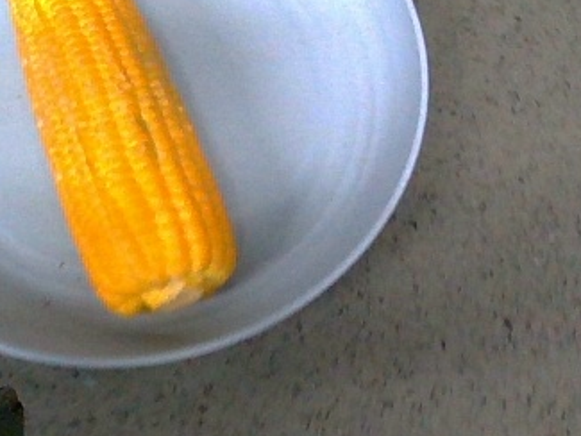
Q: Which is farther away in this picture, the point at column 267, row 145 or the point at column 215, row 343?
A: The point at column 267, row 145, it's more distant.
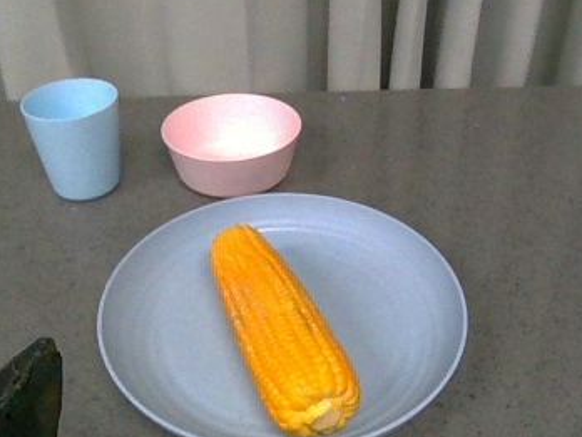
Q: Which is farther away in this picture, the point at column 256, row 272 or the point at column 127, row 9?
A: The point at column 127, row 9, it's more distant.
